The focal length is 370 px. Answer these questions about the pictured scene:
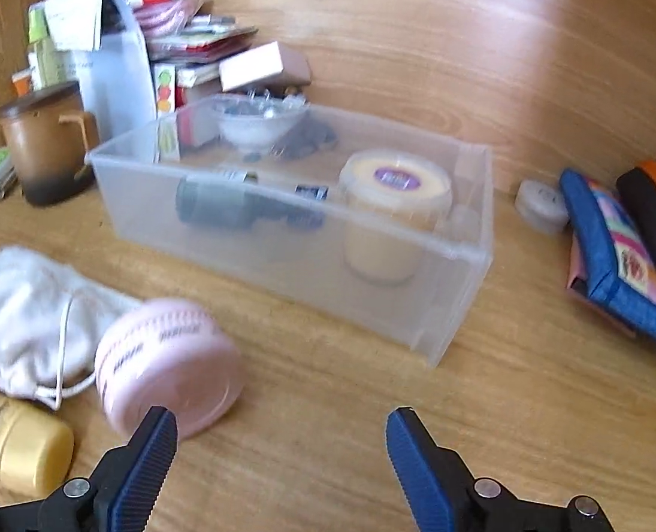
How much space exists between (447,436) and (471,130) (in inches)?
12.78

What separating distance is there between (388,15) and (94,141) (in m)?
0.31

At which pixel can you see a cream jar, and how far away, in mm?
[390,206], 197 mm

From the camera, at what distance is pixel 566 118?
313 mm

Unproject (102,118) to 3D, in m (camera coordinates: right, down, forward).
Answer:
(-0.258, -0.189, 0.358)

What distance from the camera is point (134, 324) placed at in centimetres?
12.0

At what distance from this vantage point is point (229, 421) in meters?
0.16

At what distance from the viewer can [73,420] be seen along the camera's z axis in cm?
14.2

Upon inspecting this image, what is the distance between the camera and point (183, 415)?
133 millimetres

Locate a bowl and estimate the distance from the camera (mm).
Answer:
(256,122), 332 mm

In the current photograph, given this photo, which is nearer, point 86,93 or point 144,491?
point 144,491

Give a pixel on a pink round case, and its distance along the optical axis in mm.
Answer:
(172, 367), 115 mm

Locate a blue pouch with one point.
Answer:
[621,260]

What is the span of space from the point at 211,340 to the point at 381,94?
35.1cm

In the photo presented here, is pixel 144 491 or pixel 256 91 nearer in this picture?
pixel 144 491

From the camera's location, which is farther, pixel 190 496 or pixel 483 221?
pixel 483 221

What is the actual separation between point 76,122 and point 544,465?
1.450 feet

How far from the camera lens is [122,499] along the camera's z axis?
0.185 feet

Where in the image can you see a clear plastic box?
(453, 307)

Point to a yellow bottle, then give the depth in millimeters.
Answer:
(4,445), 100 millimeters

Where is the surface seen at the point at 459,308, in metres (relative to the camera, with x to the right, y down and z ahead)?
(0.063, 0.019, 0.169)

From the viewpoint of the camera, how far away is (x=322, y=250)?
18.6cm

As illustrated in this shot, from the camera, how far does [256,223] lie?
0.632ft
